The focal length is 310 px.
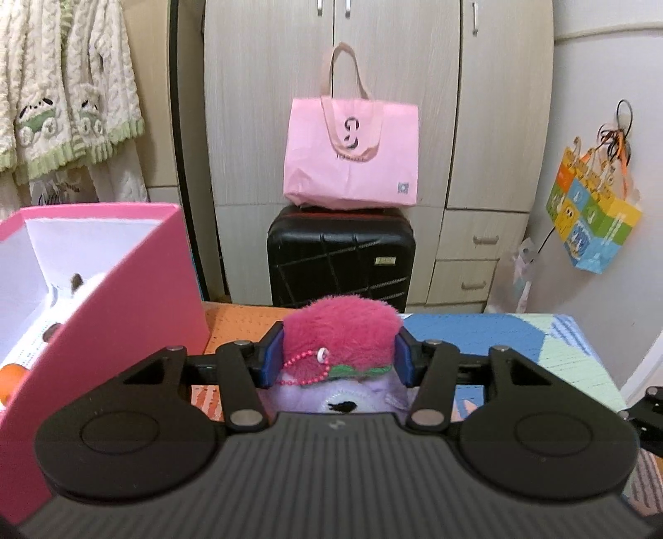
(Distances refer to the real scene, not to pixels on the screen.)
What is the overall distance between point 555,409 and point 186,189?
0.71m

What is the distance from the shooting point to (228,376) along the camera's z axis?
0.08m

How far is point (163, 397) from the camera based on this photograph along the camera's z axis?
6.0 centimetres

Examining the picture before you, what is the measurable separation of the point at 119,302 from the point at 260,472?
10.5 centimetres

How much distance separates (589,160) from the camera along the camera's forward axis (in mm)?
508

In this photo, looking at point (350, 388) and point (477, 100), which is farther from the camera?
point (477, 100)

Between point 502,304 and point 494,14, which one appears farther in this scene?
point 502,304

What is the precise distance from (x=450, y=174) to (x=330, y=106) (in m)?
0.40

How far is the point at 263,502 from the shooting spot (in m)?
0.04

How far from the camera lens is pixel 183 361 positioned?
0.08 metres

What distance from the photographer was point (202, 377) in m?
0.09

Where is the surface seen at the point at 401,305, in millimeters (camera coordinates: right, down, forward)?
(167, 125, 757)

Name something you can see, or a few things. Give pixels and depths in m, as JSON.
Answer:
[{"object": "black suitcase", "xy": [340, 257], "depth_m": 0.691}, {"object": "colourful paper bag", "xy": [593, 212], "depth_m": 0.488}, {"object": "fluffy pink cap", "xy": [340, 332], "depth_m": 0.134}, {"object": "pink box", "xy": [124, 290], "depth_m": 0.113}, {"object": "pink tote bag", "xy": [352, 154], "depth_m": 0.680}, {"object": "white plush", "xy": [79, 286], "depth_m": 0.152}]

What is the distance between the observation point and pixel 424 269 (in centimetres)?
99.4

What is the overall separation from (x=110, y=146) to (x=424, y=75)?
89.9 cm

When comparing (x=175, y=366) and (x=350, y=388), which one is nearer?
(x=175, y=366)

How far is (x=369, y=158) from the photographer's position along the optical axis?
0.68m

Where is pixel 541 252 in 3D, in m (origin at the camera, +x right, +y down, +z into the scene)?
(0.680, -0.010, 0.854)
